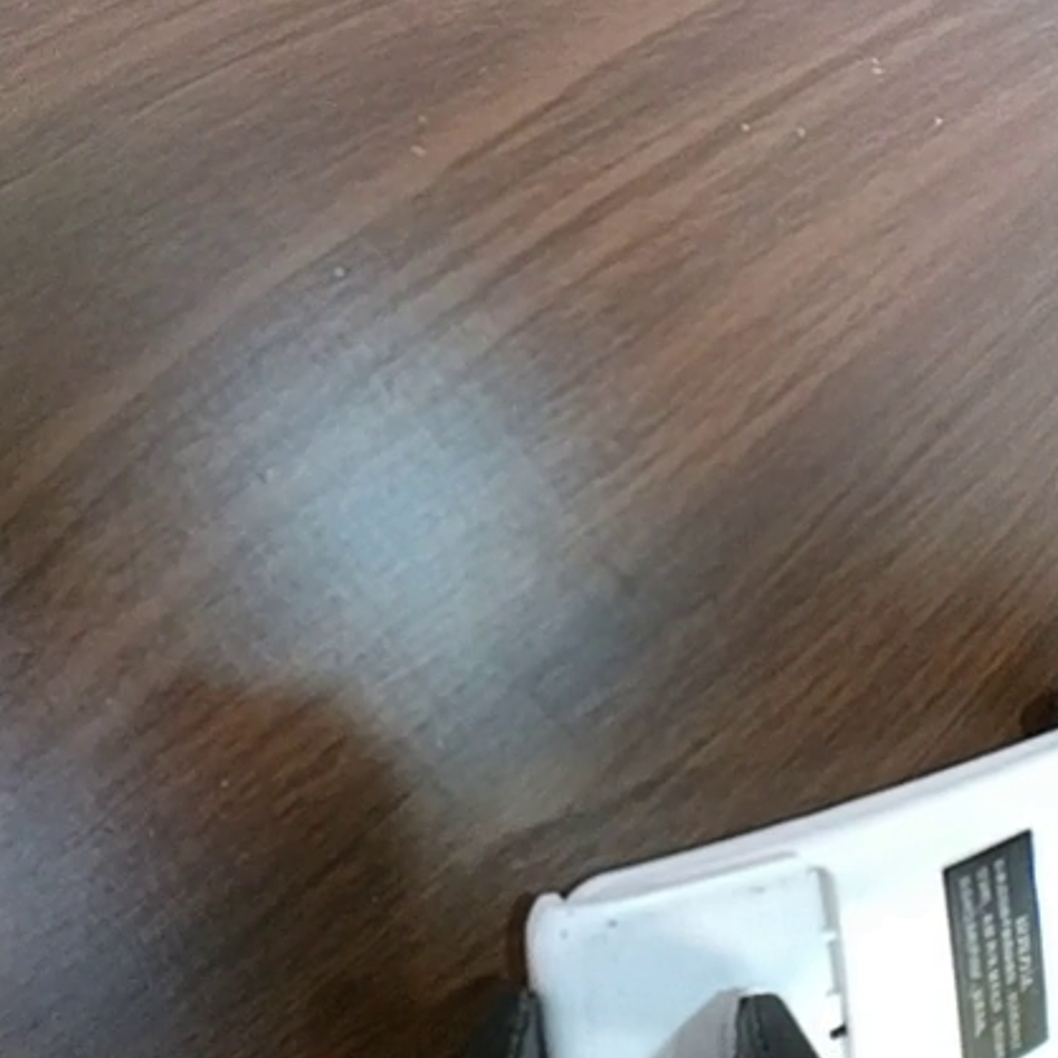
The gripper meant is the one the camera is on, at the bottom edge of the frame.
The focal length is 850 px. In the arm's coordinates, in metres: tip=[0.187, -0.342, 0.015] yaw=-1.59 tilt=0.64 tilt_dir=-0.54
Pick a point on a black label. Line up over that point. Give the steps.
Black label: at (995, 925)
Going straight down, the gripper lands at: (640, 1031)
Offset right in the image ~ 0.053 m
Offset up in the image ~ 0.007 m
Image right, in the arm's axes = (cos(yaw), sin(yaw)) = (cos(-1.59), sin(-1.59)) = (-0.019, -1.000)
Image up, in the arm's axes = (-sin(yaw), cos(yaw)) = (1.000, -0.019)
Move = offset right * image right + offset up * image up = 0.053 * (-0.019, -1.000) + 0.007 * (1.000, -0.019) = (0.006, -0.053) m
New position = tip + move = (0.187, -0.342) + (0.006, -0.053) = (0.193, -0.395) m
Length of the move = sqrt(0.006**2 + (-0.053)**2) = 0.053 m
Lined up to begin with (within 0.02 m)? 0.053 >= 0.02, so no
